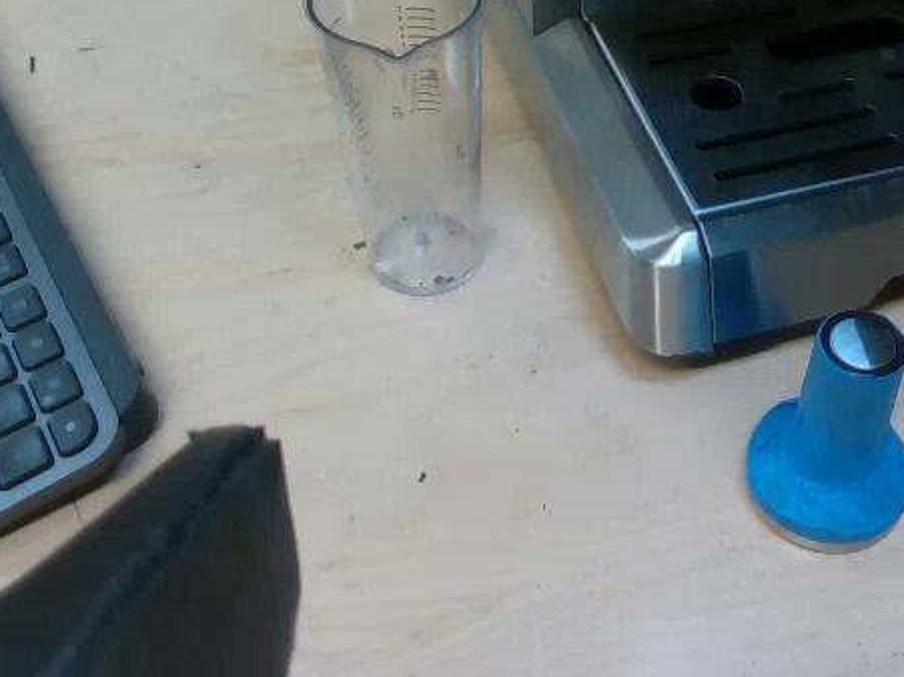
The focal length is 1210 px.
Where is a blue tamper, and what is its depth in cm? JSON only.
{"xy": [832, 447], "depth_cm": 34.7}
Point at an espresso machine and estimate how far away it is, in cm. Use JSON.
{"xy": [636, 227], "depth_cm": 38.4}
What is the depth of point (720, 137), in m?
0.41
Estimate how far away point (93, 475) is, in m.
0.37
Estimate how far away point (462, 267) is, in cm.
43.4
